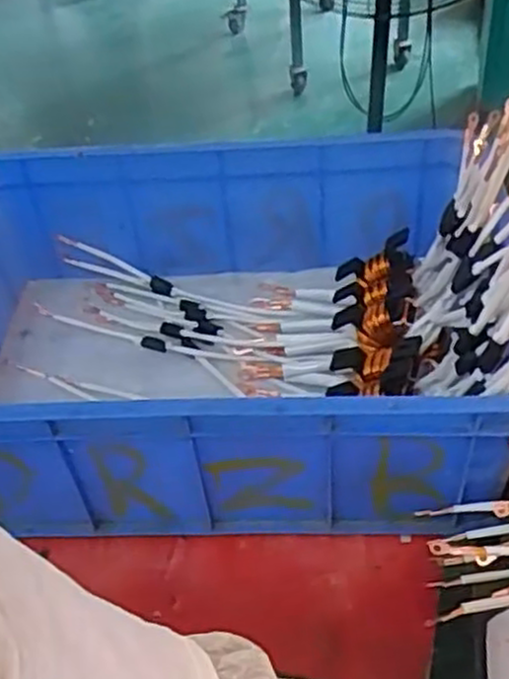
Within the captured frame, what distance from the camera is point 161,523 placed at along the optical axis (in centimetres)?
74.2

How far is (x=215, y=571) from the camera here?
712 mm

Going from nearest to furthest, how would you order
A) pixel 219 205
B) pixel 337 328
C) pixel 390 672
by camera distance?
pixel 390 672 → pixel 337 328 → pixel 219 205

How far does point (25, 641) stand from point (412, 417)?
40.1 centimetres

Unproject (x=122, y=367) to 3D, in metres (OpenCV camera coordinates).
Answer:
(-0.159, 0.035, 0.913)

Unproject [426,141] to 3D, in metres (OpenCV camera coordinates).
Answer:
(0.191, -0.218, 0.859)

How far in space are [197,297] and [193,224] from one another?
3.57 inches

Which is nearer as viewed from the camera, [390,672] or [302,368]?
[390,672]

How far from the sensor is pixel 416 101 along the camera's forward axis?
7.678 feet

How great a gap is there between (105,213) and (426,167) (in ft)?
1.280

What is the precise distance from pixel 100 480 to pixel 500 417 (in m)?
0.364

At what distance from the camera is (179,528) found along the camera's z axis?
74.3 centimetres

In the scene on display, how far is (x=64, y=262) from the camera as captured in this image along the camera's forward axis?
1001 millimetres

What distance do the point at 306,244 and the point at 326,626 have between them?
1.584 ft

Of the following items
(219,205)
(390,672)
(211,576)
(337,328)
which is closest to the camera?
(390,672)

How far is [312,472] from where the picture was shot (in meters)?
0.681

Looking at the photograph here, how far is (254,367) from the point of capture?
88.2cm

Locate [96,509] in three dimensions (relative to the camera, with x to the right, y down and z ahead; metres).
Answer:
(-0.155, 0.166, 0.730)

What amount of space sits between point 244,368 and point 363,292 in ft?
0.535

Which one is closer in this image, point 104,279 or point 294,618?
point 294,618

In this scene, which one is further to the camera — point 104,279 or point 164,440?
point 104,279

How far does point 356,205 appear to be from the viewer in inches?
36.59

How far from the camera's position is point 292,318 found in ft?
3.041
